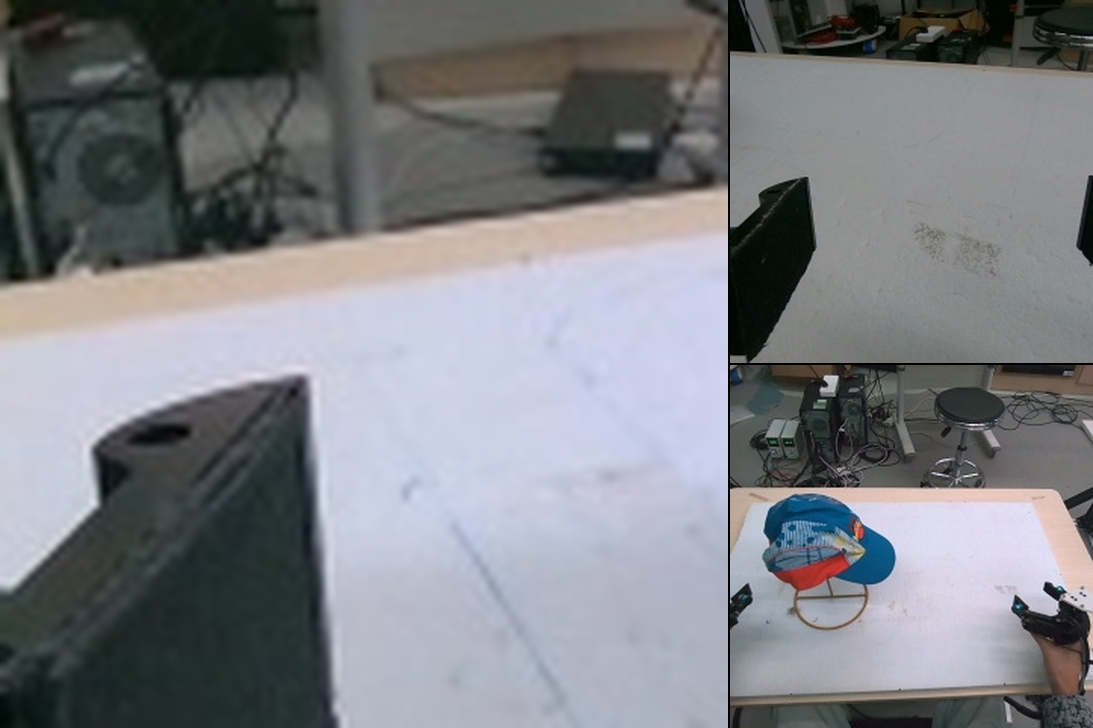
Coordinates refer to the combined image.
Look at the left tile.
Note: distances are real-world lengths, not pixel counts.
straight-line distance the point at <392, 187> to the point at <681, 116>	0.50 m
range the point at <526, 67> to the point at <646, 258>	2.34 m
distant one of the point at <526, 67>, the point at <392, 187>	the point at <526, 67>
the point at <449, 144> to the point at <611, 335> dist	2.12 m
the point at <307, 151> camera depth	2.48 m
